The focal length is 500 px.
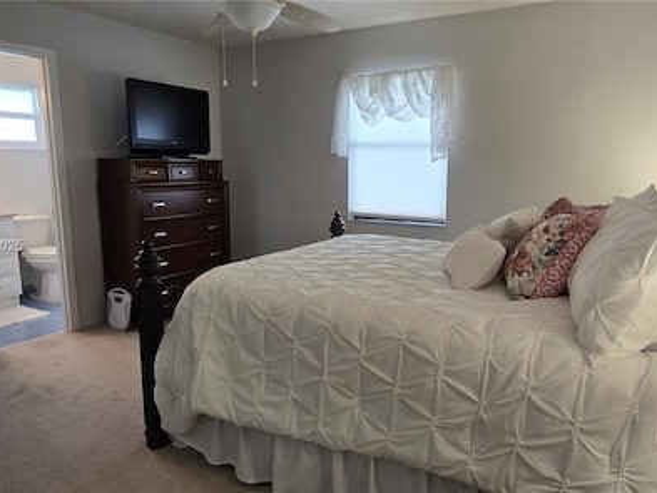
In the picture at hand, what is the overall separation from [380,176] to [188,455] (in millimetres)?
2608

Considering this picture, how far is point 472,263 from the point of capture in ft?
6.55

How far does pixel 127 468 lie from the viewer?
2110mm

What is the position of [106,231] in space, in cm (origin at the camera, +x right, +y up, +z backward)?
(-169, 12, -390)

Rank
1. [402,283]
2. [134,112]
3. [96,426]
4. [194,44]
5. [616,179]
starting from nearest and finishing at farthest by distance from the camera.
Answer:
[402,283], [96,426], [616,179], [134,112], [194,44]

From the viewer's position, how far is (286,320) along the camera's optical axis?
1.80 meters

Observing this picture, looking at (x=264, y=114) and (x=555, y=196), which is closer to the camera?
(x=555, y=196)

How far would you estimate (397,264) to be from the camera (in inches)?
93.8

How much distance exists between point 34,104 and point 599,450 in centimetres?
550

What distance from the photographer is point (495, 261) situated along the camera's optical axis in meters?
1.97

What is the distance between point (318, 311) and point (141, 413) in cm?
138

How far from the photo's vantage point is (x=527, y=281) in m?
1.82

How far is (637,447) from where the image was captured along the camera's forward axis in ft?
4.21

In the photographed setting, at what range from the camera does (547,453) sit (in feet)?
4.55

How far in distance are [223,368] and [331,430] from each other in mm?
499

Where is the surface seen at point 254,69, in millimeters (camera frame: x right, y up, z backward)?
(-651, 1581, -4515)

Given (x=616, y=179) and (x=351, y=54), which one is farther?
(x=351, y=54)

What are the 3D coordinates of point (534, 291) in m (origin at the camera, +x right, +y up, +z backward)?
(0.74, -0.16, -1.79)

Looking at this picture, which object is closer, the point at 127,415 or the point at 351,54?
the point at 127,415

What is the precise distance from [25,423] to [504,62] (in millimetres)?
3557

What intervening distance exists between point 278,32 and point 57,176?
6.60 feet

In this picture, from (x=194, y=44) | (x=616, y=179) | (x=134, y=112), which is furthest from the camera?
(x=194, y=44)

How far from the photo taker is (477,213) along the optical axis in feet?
12.1
